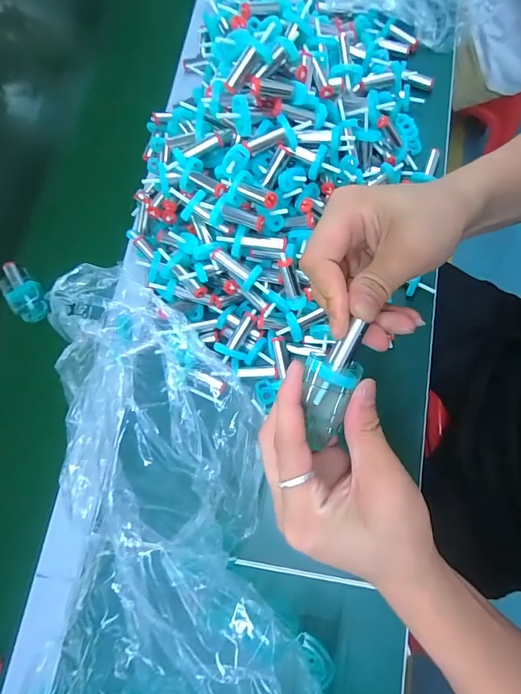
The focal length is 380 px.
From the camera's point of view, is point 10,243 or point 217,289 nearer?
point 217,289

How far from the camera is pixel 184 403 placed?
313 millimetres

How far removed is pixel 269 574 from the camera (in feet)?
1.20

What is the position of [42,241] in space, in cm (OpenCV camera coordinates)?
(-44.2, -23.1, 87.4)

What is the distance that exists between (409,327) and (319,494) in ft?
0.35

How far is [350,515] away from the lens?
7.94 inches

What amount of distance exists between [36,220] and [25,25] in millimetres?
340

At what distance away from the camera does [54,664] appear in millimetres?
379

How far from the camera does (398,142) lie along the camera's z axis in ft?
1.22

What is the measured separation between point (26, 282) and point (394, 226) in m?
0.41

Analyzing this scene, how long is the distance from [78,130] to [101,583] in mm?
838

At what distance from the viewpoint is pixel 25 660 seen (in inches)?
15.37

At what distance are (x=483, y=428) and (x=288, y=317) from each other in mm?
274

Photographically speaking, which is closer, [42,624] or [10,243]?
[42,624]

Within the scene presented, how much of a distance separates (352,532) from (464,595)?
9.0 cm

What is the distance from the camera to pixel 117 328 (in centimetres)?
31.1

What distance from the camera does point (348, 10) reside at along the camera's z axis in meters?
0.41

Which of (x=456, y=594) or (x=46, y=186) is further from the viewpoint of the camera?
(x=46, y=186)

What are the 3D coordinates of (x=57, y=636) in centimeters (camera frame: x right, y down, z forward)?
(-16.8, 24.9, 38.7)

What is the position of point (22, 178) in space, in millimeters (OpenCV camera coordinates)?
(-453, -341, 816)

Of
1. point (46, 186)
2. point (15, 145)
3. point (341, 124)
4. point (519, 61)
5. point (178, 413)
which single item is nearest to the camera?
point (178, 413)

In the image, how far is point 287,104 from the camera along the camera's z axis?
322 mm

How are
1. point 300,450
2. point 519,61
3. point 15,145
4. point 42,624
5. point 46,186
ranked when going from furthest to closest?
point 46,186 > point 15,145 > point 519,61 > point 42,624 > point 300,450
